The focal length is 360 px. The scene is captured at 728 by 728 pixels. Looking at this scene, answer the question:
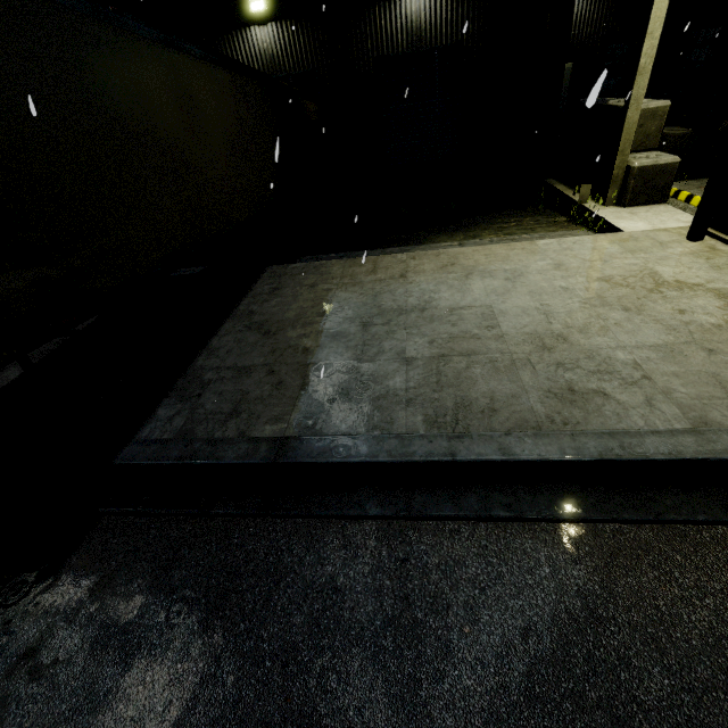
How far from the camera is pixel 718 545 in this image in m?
2.65

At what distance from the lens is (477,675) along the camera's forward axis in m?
2.25

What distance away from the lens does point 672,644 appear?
224 centimetres

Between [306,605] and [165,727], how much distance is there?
1022mm

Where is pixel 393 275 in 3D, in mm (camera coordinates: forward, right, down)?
(6676, 532, -1617)

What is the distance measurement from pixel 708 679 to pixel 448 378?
2824 millimetres

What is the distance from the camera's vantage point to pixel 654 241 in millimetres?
6379

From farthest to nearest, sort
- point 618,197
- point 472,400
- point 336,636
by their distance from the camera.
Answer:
1. point 618,197
2. point 472,400
3. point 336,636

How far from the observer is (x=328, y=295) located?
6371 millimetres

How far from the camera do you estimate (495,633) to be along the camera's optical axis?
2.41 meters

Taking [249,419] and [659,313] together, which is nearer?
[249,419]

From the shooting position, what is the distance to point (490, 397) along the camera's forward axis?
3.81 meters

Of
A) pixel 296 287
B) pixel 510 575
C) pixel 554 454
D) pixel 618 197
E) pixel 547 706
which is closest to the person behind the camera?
pixel 547 706

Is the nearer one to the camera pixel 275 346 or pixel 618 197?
pixel 275 346

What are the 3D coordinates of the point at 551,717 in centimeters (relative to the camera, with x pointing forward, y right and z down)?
(206, 106, 200)

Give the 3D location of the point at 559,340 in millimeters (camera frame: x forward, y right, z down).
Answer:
(4441, 2380, -285)

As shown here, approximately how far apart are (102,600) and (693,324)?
662 centimetres

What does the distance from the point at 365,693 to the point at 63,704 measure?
2.01m

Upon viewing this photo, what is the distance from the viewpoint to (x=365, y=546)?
2984 millimetres

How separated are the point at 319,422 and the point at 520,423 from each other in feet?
6.56

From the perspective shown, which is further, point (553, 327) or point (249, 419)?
point (553, 327)

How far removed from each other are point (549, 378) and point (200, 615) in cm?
386

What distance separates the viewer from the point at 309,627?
257 centimetres
